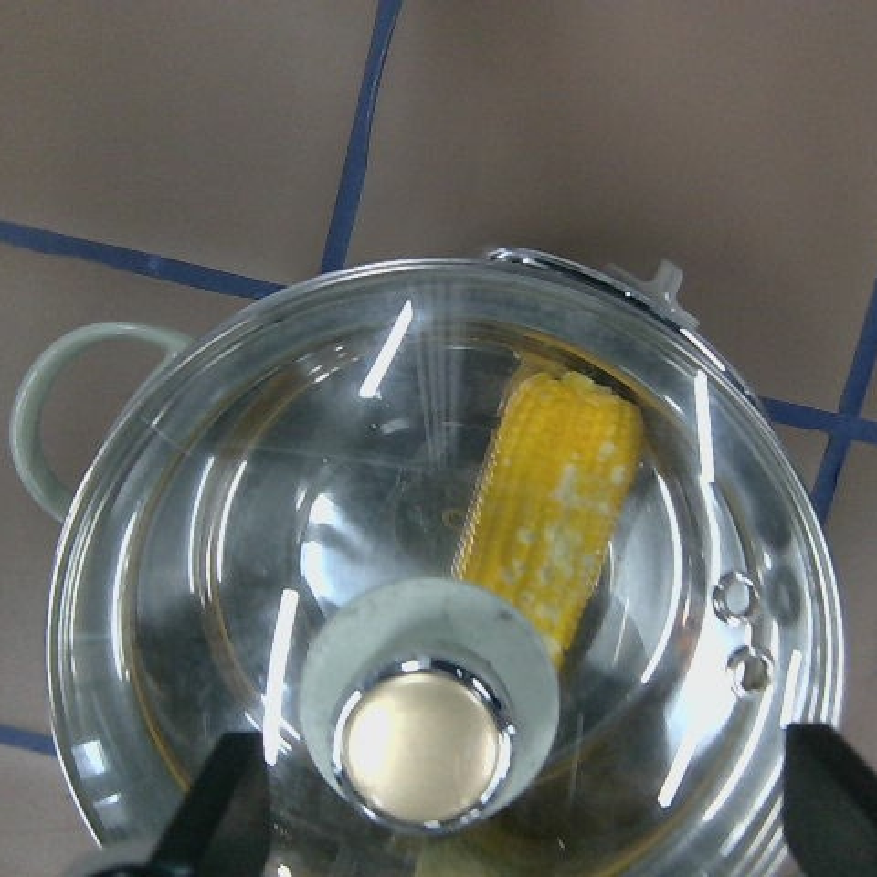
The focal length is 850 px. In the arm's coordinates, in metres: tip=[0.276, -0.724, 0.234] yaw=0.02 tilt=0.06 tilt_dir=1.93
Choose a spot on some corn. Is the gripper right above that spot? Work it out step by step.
Corn: pixel (565, 452)
Going straight down, the gripper lands at: (509, 657)
Gap right in the picture ~ 0.024 m
Gap up in the picture ~ 0.046 m
Picture right, in the arm's axes = (cos(yaw), sin(yaw)) = (cos(0.02), sin(0.02)) = (1.000, 0.020)
Picture up, in the arm's axes = (-sin(yaw), cos(yaw)) = (-0.020, 1.000)
Move = gap right * picture right + gap up * picture up = 0.024 * (1.000, 0.020) + 0.046 * (-0.020, 1.000) = (0.023, 0.046) m
Goal = tip + move = (0.276, -0.724) + (0.023, 0.046) = (0.299, -0.678) m
Distance to move = sqrt(0.023**2 + 0.046**2) = 0.051 m
Lined up (within 0.02 m)? 0.051 >= 0.02, so no
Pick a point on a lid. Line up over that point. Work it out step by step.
Lid: pixel (280, 519)
Going straight down, the gripper lands at: (509, 657)
Gap right in the picture ~ -0.086 m
Gap up in the picture ~ 0.019 m
Picture right, in the arm's axes = (cos(yaw), sin(yaw)) = (cos(0.02), sin(0.02)) = (1.000, 0.020)
Picture up, in the arm's axes = (-sin(yaw), cos(yaw)) = (-0.020, 1.000)
Move = gap right * picture right + gap up * picture up = -0.086 * (1.000, 0.020) + 0.019 * (-0.020, 1.000) = (-0.086, 0.017) m
Goal = tip + move = (0.276, -0.724) + (-0.086, 0.017) = (0.190, -0.707) m
Distance to move = sqrt((-0.086)**2 + 0.017**2) = 0.088 m
Lined up before the move (within 0.02 m)? 0.088 >= 0.02, so no
